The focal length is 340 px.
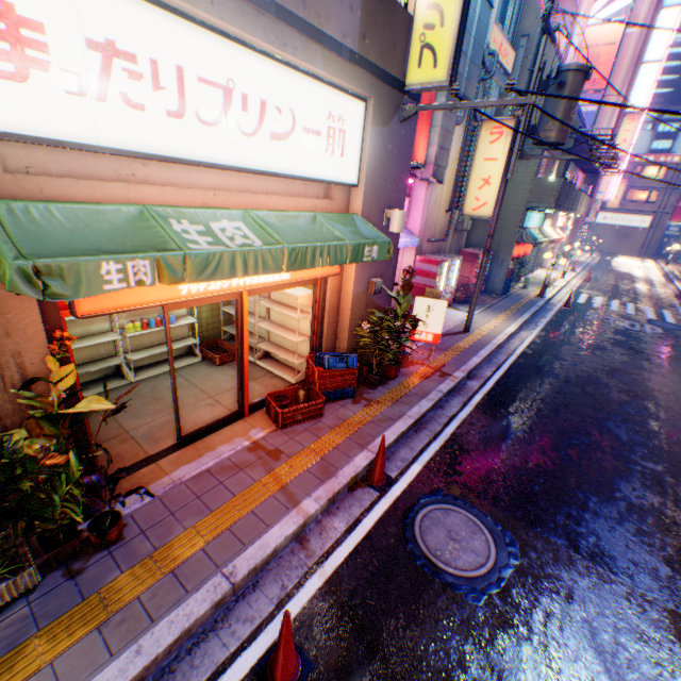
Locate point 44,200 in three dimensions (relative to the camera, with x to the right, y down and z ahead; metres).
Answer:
(-2.72, -1.28, 3.12)

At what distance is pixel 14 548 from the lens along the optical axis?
3.33 m

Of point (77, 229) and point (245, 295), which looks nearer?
point (77, 229)

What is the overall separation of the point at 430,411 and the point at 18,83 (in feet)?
23.9

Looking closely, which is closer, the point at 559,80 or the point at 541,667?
the point at 541,667

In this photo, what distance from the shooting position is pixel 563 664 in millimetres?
3377

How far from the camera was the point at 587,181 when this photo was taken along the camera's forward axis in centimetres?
2756

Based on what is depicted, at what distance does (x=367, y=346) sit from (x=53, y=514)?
5405 mm

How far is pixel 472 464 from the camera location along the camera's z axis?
19.4 feet

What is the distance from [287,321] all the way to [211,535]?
15.0 ft

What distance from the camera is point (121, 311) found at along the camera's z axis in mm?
3865

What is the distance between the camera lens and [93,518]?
151 inches

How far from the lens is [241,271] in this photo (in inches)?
150

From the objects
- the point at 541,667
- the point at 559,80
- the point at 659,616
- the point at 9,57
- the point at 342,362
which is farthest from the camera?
the point at 559,80

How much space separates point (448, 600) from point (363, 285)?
17.5 ft

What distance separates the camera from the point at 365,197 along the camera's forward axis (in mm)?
6309

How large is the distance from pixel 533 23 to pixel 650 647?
1978cm

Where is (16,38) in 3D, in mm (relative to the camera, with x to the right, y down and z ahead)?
(-2468, -2298, 2594)

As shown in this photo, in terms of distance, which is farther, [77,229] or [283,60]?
[283,60]

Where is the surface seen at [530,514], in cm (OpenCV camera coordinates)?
(281, 257, 504)

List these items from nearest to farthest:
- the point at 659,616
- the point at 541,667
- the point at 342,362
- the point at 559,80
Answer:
the point at 541,667
the point at 659,616
the point at 342,362
the point at 559,80

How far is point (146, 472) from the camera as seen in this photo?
4820 millimetres

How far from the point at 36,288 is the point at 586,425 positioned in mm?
9280
